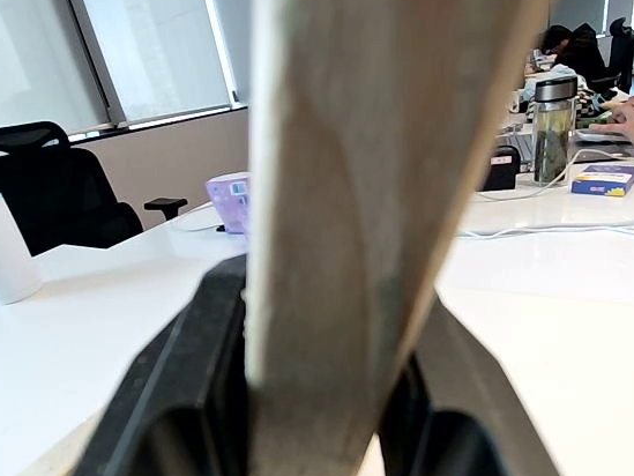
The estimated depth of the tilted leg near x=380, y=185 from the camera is 0.051m.
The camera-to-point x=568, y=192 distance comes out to 0.548m.
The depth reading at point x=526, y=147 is 0.660m.
